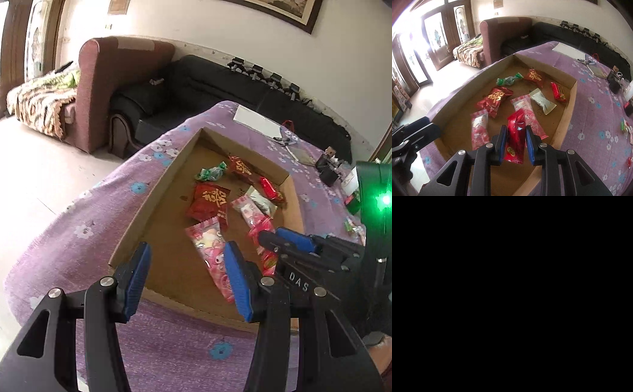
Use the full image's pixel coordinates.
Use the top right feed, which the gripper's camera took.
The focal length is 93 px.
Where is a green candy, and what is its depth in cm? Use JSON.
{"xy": [507, 80], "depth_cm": 21.3}
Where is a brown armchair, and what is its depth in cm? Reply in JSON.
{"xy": [503, 34], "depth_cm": 103.9}
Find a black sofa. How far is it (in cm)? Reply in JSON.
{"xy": [557, 34], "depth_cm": 100.6}
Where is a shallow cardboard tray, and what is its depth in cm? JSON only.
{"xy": [568, 105], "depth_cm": 17.7}
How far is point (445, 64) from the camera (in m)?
2.01
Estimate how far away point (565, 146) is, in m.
0.14
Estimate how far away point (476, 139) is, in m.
0.14
